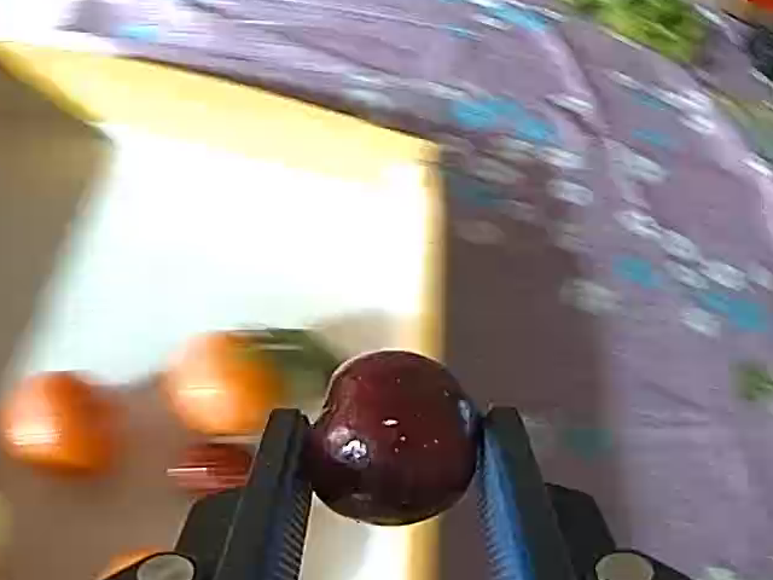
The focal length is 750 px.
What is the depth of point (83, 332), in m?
0.261
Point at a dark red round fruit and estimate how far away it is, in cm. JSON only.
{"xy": [396, 435], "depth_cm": 10.6}
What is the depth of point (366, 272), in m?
0.326
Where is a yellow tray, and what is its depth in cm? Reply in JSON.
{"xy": [81, 212], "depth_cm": 30.3}
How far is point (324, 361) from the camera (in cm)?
26.6
